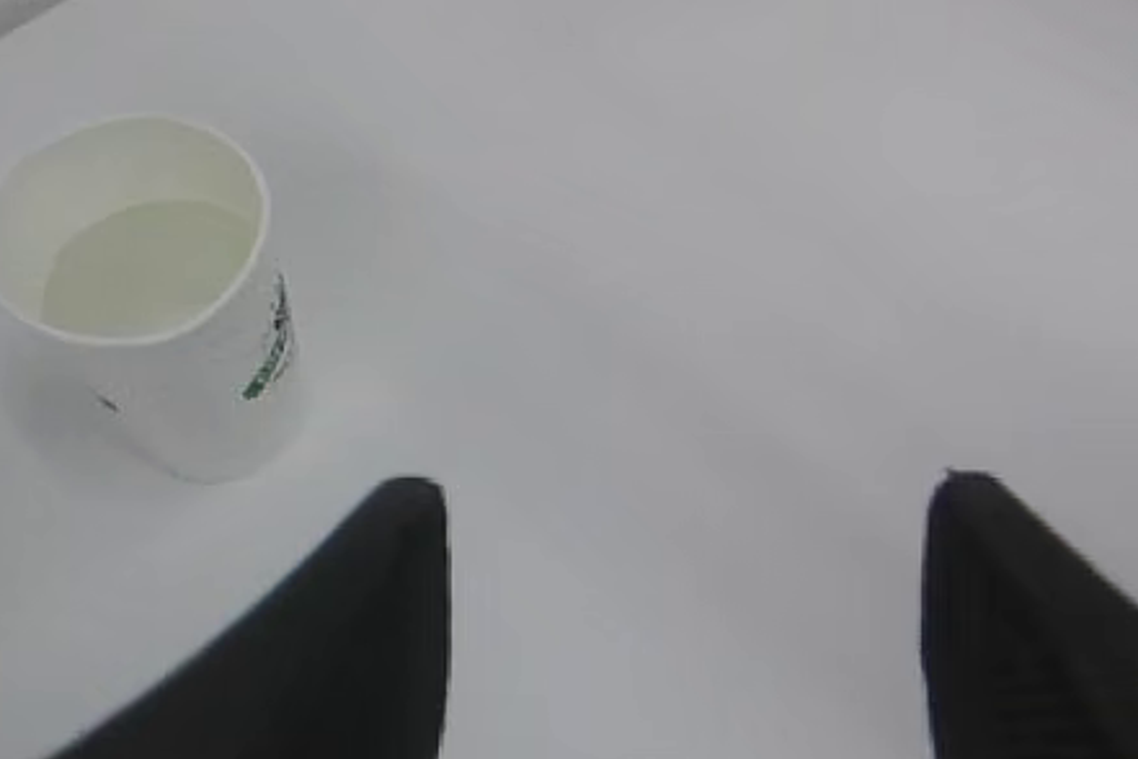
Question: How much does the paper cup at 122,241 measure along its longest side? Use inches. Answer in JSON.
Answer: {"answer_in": 4.8}

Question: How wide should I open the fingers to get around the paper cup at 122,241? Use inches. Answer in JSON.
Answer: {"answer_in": 3.0}

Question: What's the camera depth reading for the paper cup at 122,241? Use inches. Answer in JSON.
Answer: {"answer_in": 16.8}

